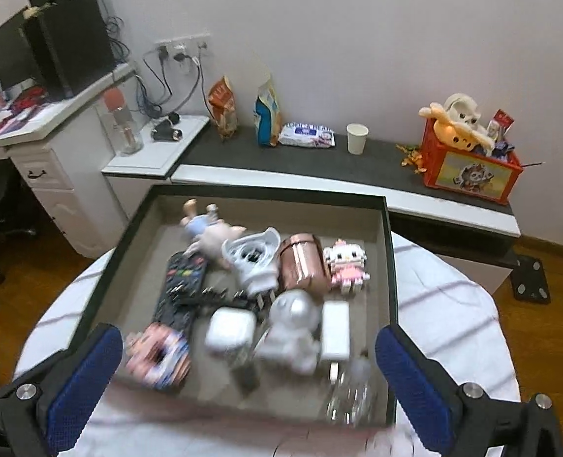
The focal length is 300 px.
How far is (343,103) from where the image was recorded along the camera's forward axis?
3.327 ft

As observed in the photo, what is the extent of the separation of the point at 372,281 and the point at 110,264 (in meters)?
0.275

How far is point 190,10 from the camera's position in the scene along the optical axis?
840 millimetres

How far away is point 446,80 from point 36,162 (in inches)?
55.92

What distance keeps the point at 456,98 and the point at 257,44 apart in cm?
66.9

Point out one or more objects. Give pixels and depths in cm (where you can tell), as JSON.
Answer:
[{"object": "clear bottle", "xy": [351, 389]}, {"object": "low cabinet", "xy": [351, 172], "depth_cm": 94.0}, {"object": "box", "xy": [388, 249], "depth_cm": 28.4}, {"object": "black remote", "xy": [181, 290], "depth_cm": 29.0}, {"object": "paper cup", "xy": [357, 139], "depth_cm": 96.0}, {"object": "round table", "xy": [450, 322], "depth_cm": 27.2}]

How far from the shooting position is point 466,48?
28.62 inches

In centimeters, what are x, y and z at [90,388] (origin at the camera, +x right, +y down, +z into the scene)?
(-5.9, 5.1, 7.2)

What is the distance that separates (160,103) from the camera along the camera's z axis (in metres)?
1.141

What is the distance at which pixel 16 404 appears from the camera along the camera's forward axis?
4.6cm

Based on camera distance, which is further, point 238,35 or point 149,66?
point 149,66

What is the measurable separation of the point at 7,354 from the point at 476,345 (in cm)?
164.7

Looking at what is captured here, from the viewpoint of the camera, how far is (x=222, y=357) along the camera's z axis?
259 mm

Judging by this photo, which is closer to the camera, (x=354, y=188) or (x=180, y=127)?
(x=354, y=188)

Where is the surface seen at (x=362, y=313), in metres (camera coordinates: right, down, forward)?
(0.082, 0.084, 0.288)

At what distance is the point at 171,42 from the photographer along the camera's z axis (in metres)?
0.935

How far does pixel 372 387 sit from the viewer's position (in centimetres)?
21.0

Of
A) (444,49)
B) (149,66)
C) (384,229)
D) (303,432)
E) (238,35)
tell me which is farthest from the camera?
(149,66)
